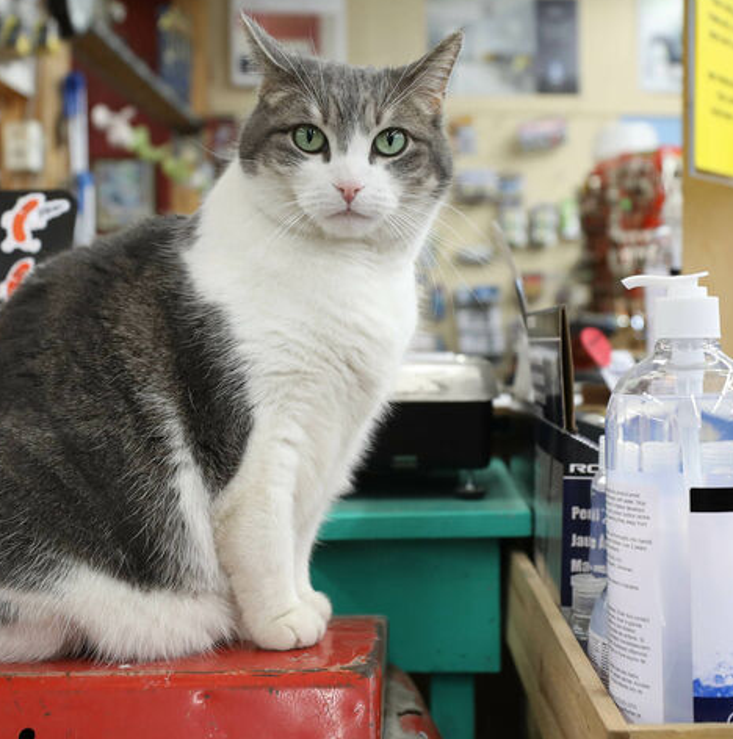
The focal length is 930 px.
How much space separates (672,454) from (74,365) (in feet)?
1.75

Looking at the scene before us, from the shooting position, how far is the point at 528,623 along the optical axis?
935 mm

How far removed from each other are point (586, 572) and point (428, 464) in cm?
33

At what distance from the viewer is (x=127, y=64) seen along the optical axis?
12.7 ft

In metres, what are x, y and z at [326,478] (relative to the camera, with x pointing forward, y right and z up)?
(0.93, -0.04, -0.11)

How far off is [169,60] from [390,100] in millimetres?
3990

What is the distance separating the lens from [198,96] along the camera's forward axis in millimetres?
5382

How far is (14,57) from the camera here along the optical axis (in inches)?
113

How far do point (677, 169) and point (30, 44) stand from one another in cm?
218

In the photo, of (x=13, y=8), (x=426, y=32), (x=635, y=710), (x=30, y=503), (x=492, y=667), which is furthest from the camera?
(x=426, y=32)

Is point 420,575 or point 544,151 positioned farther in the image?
point 544,151

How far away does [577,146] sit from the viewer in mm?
5524

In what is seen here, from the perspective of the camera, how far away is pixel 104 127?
4.91 m

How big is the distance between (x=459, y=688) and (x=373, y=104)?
0.66 m

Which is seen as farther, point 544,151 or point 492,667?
point 544,151

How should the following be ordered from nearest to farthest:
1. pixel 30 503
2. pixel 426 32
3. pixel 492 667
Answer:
pixel 30 503
pixel 492 667
pixel 426 32

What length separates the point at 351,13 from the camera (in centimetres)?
542

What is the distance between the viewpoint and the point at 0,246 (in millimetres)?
1188

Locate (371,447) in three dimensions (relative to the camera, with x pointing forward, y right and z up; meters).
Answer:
(1.15, 0.01, -0.09)

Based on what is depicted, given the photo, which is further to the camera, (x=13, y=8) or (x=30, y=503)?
(x=13, y=8)

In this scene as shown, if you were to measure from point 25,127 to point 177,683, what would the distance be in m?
2.80

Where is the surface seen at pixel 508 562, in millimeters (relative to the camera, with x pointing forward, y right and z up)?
(1097, 162, -221)

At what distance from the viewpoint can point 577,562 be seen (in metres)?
0.86
